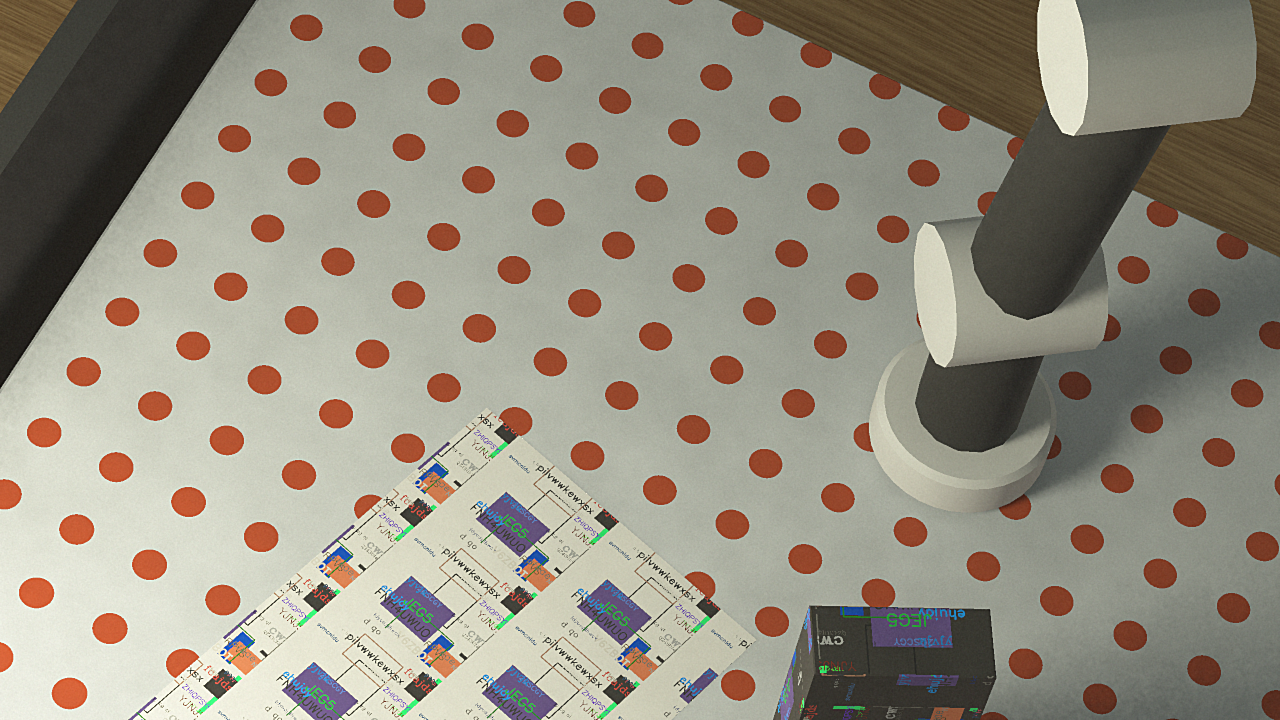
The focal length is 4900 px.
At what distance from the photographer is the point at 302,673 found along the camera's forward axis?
8.933 feet

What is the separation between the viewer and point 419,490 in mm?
2793

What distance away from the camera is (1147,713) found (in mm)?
2776

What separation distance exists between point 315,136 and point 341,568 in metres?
0.292

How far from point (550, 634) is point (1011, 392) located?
29.3 centimetres

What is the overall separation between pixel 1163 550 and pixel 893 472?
163 mm

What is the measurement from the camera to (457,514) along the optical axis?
2788 mm

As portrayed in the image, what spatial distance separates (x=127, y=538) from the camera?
9.035 ft

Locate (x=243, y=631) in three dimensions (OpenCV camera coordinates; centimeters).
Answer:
(-22.1, 15.1, 273.2)

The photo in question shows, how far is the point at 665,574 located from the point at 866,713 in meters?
0.221

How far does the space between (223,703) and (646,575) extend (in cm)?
25.4

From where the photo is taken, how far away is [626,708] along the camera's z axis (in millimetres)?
2736

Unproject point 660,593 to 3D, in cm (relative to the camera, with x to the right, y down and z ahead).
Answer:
(1.2, 13.2, 277.7)

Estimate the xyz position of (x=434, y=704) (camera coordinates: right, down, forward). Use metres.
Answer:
(-0.114, 0.191, 2.723)

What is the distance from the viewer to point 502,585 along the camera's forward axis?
2767 mm

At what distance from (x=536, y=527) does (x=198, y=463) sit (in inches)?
7.69

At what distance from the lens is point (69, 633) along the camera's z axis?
2.718 m

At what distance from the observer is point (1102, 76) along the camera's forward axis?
2.395m
